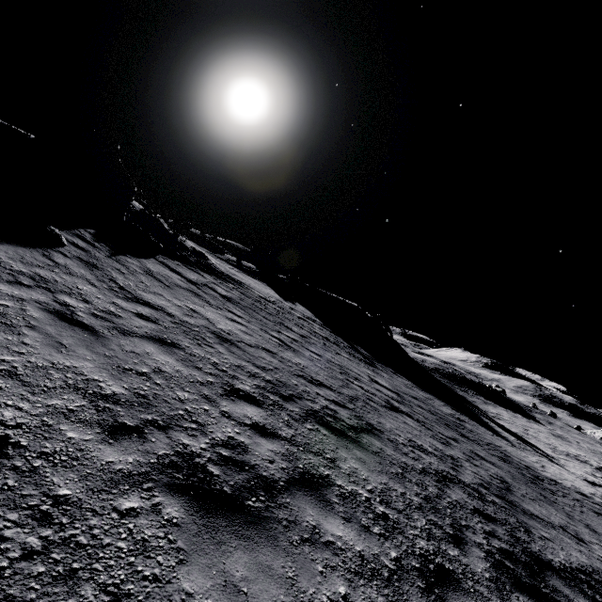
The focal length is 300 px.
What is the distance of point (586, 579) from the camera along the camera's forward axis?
21.8 feet

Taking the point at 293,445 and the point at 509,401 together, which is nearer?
the point at 293,445

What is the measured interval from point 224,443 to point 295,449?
58.2 inches

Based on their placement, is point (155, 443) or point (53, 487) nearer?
point (53, 487)

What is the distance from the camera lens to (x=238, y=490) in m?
3.77

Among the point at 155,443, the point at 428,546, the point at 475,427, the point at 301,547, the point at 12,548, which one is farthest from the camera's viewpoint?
the point at 475,427

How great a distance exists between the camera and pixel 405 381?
861 inches

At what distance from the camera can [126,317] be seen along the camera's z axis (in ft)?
22.3

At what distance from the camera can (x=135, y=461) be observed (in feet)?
11.1

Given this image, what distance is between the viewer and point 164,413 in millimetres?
4398

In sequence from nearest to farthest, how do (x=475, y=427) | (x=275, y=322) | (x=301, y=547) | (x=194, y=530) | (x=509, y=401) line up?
1. (x=194, y=530)
2. (x=301, y=547)
3. (x=275, y=322)
4. (x=475, y=427)
5. (x=509, y=401)

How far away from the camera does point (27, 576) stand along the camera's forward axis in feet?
6.76

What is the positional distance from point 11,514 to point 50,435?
91 centimetres

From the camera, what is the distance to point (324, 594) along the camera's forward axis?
3084 millimetres

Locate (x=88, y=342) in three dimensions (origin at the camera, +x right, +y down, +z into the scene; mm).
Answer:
(-3570, 705, 5066)

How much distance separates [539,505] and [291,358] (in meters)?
9.72

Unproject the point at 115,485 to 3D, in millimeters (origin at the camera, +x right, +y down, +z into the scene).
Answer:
(-1843, 1834, 2986)

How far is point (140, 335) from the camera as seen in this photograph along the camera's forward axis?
6.34 m

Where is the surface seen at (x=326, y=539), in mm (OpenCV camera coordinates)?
(326, 3002, 3789)

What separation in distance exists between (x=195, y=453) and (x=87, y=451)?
4.10 feet

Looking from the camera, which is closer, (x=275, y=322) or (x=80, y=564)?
(x=80, y=564)

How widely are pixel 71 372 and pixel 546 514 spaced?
45.1ft

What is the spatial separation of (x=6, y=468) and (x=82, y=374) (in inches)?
69.6
